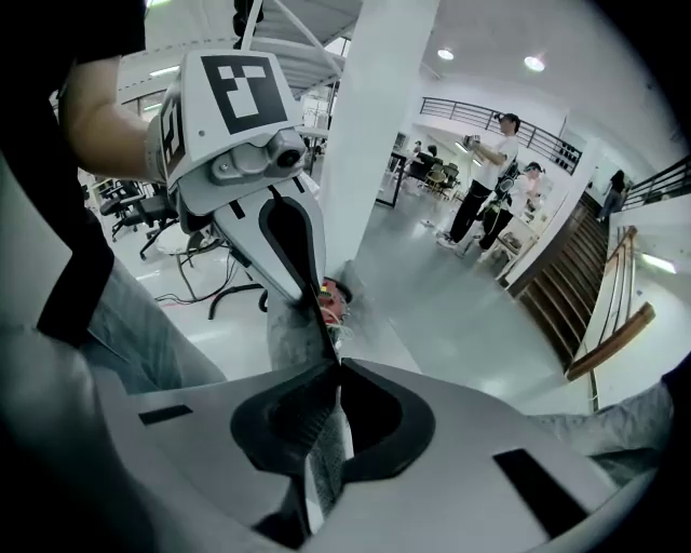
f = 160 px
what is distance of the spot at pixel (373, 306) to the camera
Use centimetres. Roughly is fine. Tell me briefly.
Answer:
From the viewpoint of this photo, the spot at pixel (373, 306) is 96 centimetres away.
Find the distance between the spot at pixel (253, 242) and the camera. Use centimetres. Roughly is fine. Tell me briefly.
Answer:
From the viewpoint of this photo, the spot at pixel (253, 242) is 11 centimetres away.
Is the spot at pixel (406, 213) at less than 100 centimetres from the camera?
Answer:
no
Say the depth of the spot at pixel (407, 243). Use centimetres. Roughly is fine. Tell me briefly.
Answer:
The depth of the spot at pixel (407, 243) is 157 centimetres.
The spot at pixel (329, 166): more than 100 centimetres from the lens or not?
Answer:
no
